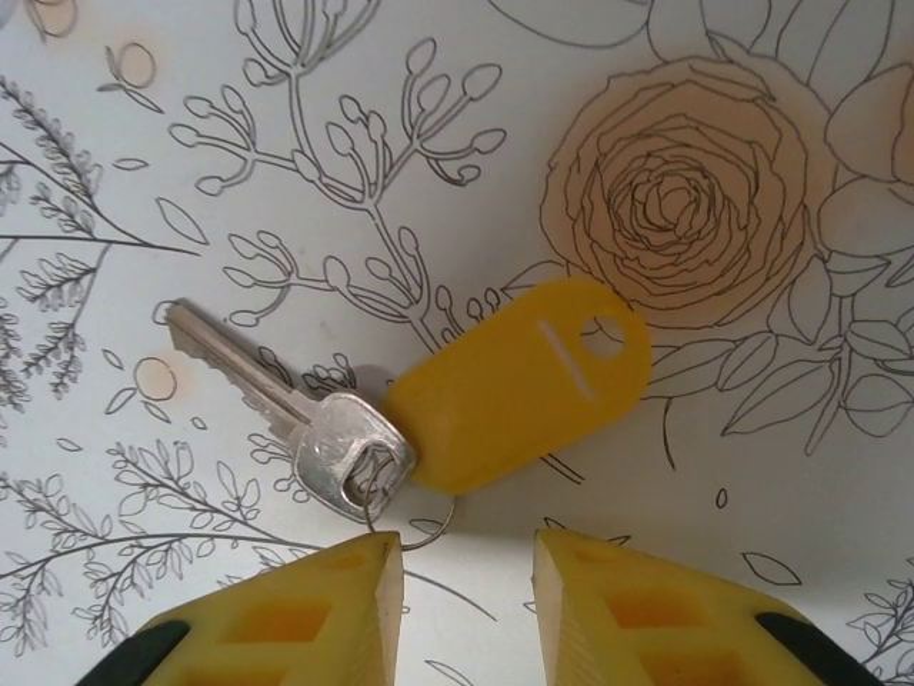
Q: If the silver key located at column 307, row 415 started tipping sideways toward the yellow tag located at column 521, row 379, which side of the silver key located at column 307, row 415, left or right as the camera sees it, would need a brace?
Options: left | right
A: right
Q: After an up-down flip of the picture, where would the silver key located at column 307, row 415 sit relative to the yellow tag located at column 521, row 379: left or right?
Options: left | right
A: left
